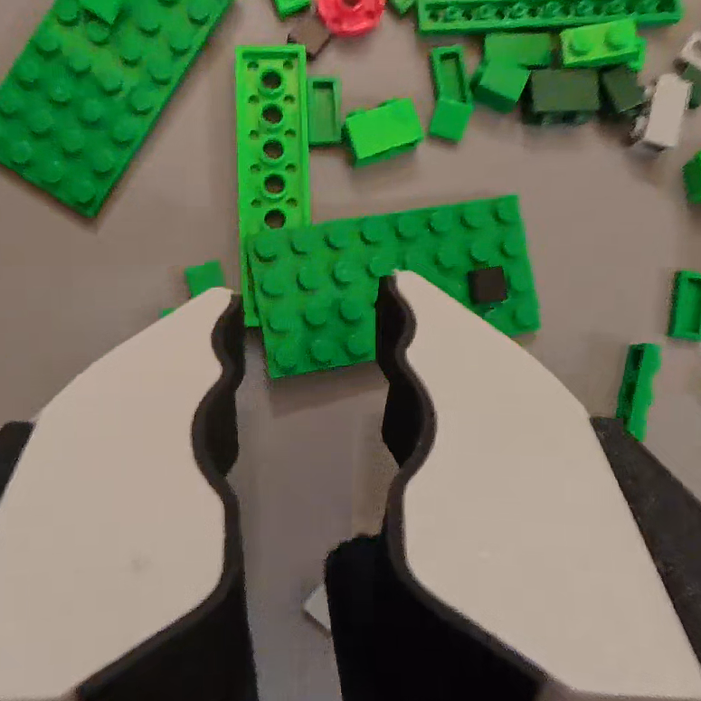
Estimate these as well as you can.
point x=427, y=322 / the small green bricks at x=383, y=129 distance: 6.8cm
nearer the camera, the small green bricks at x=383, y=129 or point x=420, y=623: Point x=420, y=623
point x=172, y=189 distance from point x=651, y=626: 13.4cm
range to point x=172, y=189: 16.6cm
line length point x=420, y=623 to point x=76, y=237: 12.6cm
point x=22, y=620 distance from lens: 6.8cm
